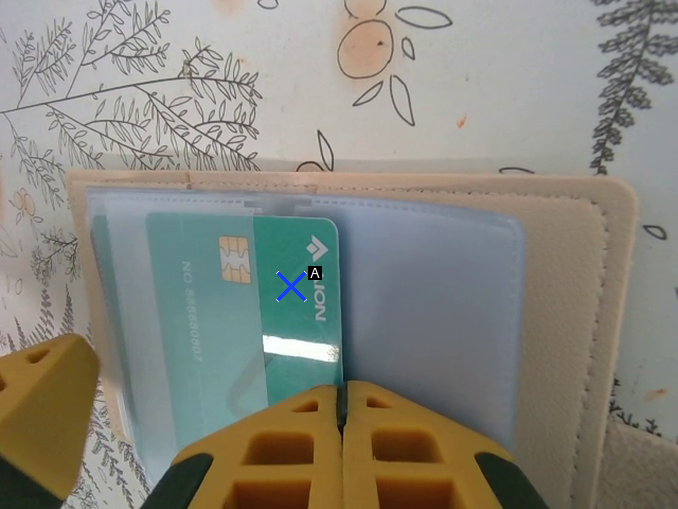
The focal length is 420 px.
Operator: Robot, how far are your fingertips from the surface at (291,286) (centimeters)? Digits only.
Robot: 2.9
